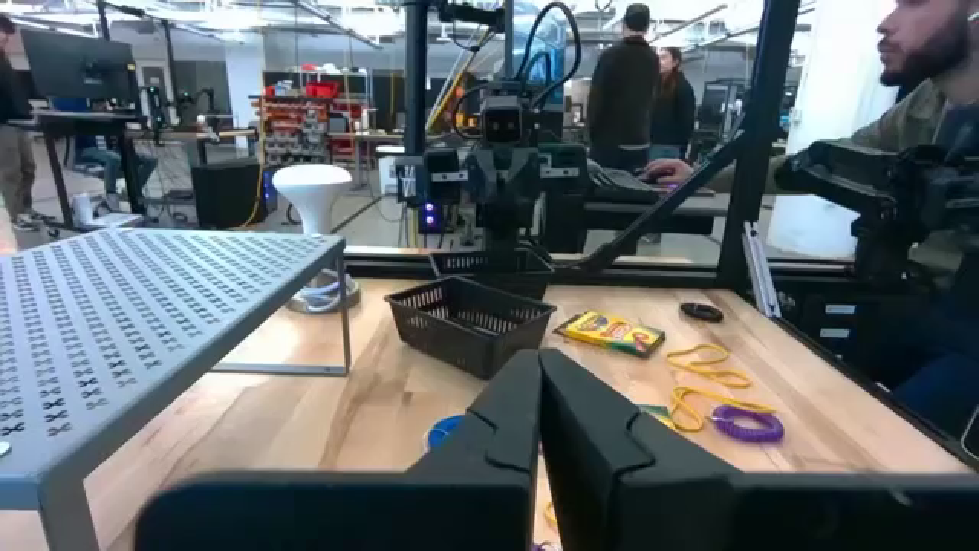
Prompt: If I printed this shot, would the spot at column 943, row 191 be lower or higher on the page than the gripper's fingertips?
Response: In the shot, the spot at column 943, row 191 appears higher than the gripper's fingertips.

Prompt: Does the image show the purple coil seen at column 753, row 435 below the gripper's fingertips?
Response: Yes.

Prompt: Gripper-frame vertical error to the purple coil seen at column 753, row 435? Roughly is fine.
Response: In the wrist view, the vertical jog that puts the tool tip in line with the purple coil seen at column 753, row 435 is 8 in down.

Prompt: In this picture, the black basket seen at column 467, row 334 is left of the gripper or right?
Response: With respect to the fingers, the black basket seen at column 467, row 334 is located on the left.

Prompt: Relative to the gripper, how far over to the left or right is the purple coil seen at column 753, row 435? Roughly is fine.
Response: Measured left/right from the fingertips, the purple coil seen at column 753, row 435 sits 8 in right.

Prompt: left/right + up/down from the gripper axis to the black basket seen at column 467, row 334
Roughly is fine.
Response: The in-plane displacement from the gripper axis to the black basket seen at column 467, row 334 amounts to 1 in left and 6 in down.

